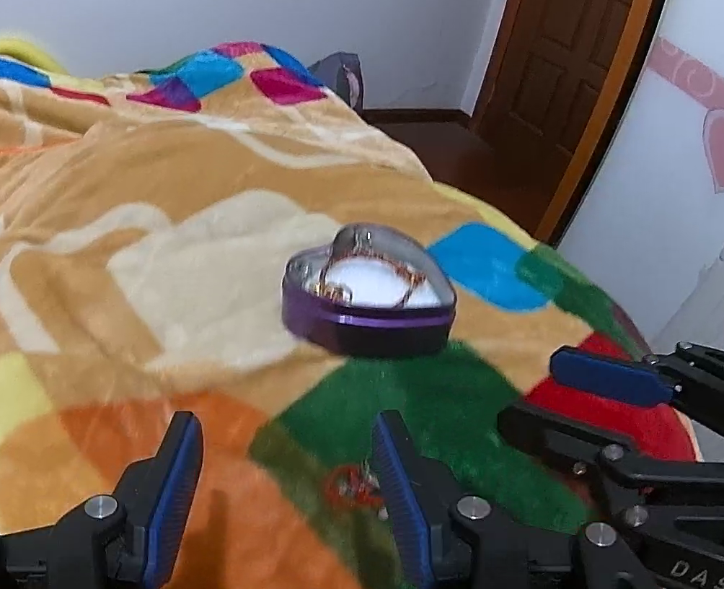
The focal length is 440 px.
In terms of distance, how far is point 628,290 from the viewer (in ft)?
3.719

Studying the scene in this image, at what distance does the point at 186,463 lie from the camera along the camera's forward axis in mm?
92

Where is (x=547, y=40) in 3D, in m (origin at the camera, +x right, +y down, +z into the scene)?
(0.890, -1.139, 1.654)

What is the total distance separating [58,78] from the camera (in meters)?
0.542

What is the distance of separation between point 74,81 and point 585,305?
2.650ft

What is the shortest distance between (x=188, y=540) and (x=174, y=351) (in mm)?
121

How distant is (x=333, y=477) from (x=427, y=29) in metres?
2.037

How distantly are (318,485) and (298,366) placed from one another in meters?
0.071

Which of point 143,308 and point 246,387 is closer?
point 246,387

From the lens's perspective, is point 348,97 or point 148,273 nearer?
point 148,273

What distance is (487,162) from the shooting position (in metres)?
2.015

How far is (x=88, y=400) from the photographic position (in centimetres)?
16.7

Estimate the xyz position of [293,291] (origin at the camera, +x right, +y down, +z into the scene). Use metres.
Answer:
(-0.037, -0.002, 0.242)

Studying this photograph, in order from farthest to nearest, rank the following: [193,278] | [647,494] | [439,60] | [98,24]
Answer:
[439,60] > [98,24] > [193,278] > [647,494]

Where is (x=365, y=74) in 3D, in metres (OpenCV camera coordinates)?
(0.046, -0.945, 1.756)

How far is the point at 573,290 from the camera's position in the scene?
35.5 centimetres

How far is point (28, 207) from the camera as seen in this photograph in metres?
0.278

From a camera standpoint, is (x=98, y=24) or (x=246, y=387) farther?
(x=98, y=24)

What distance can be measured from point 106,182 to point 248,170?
0.118 meters

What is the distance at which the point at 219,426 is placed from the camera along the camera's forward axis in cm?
20.0

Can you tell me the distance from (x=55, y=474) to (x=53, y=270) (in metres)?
0.157

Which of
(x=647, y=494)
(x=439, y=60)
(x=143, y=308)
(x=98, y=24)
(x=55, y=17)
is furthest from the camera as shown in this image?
(x=439, y=60)

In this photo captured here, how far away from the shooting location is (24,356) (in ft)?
0.530
